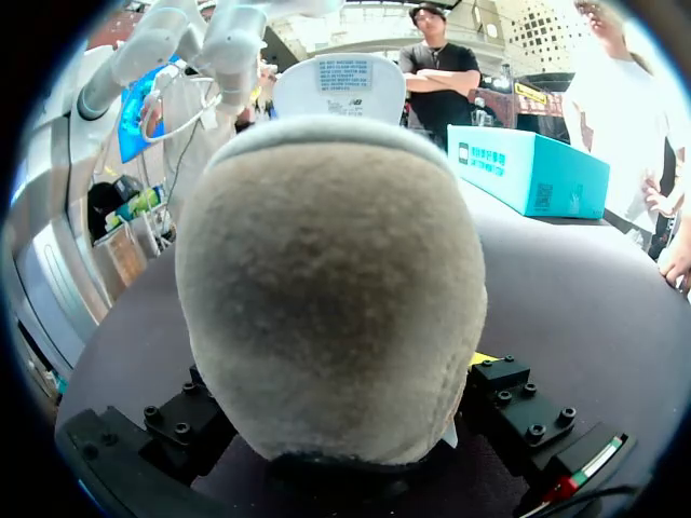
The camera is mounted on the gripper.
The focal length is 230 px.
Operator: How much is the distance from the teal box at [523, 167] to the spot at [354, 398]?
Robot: About 0.400 metres.
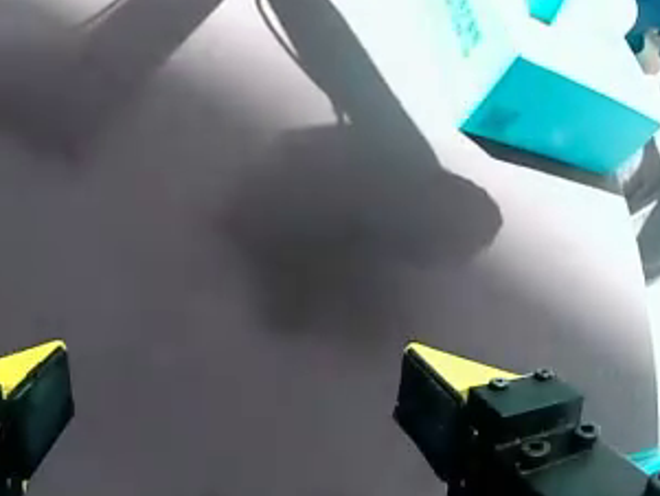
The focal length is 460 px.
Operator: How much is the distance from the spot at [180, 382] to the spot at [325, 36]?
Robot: About 0.444 metres.
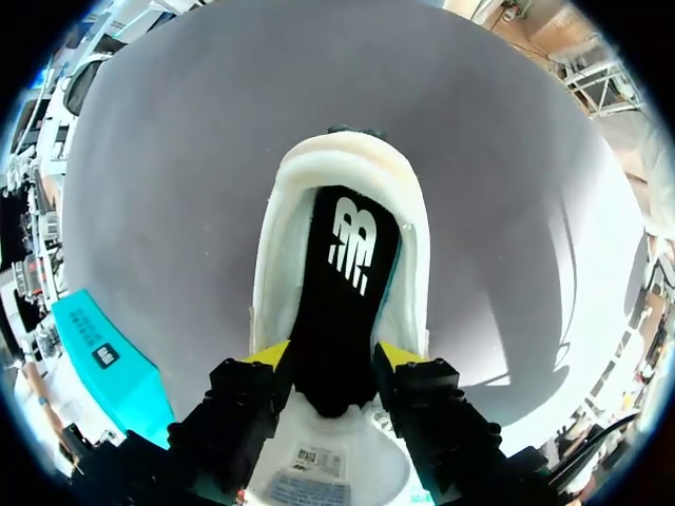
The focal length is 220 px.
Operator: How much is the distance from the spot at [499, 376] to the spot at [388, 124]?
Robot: About 0.311 metres.
